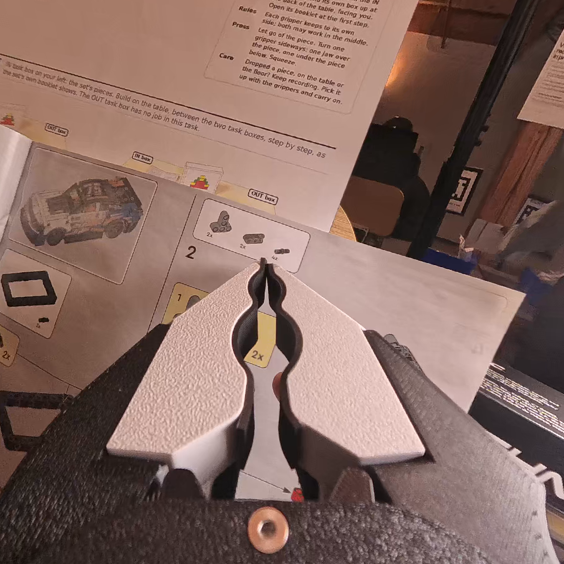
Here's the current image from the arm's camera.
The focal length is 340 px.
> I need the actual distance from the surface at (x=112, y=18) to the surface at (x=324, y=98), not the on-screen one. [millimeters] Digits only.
137
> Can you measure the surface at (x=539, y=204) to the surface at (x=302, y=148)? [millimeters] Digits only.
2848
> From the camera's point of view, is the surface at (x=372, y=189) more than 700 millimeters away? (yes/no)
Yes
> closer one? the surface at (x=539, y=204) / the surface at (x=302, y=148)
surface at (x=302, y=148)
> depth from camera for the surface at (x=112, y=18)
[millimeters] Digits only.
199
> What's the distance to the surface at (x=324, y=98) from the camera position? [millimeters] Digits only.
176
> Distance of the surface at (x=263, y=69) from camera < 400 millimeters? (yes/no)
Yes
